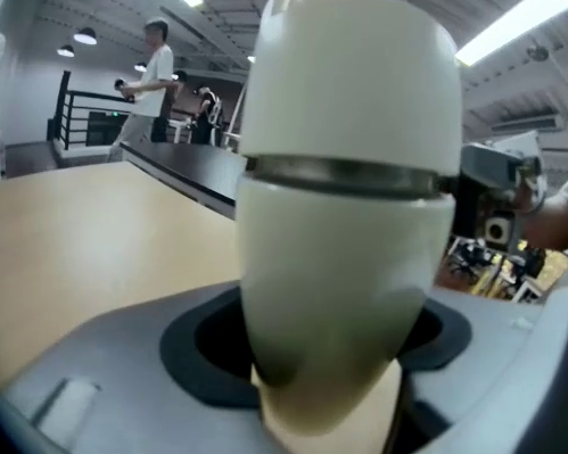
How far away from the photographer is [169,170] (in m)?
0.611

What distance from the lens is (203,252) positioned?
32.9 centimetres

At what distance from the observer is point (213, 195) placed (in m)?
0.583

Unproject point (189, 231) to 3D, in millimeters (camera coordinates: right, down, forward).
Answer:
(-204, 14, 363)

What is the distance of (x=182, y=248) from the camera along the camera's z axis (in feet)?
1.037

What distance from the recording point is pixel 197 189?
59.3 cm

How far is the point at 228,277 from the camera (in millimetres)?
299

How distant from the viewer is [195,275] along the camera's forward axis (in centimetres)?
27.8

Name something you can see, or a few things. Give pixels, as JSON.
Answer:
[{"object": "cup", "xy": [338, 277]}, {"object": "domed lid", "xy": [350, 69]}]

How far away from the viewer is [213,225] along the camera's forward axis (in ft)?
1.347
